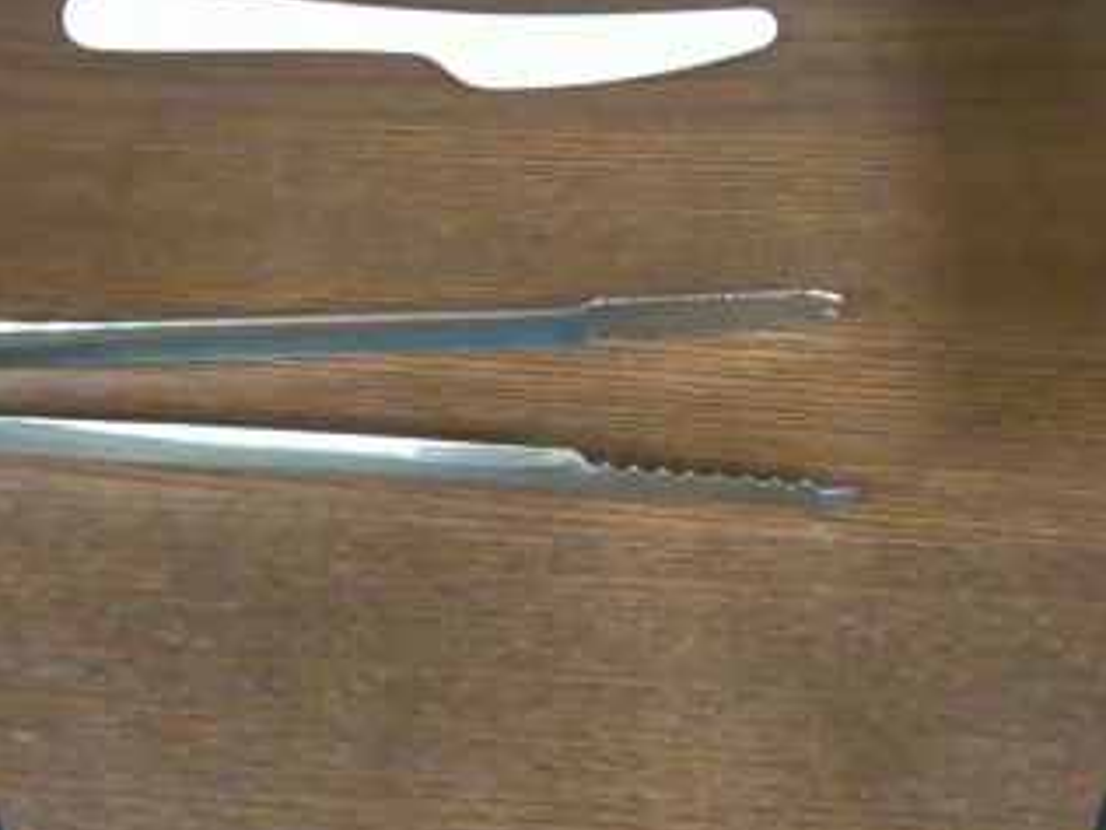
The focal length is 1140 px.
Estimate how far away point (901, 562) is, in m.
0.202
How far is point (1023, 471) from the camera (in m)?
0.207
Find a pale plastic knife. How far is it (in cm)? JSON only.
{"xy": [145, 15], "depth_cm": 28.6}
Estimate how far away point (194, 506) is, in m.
0.222
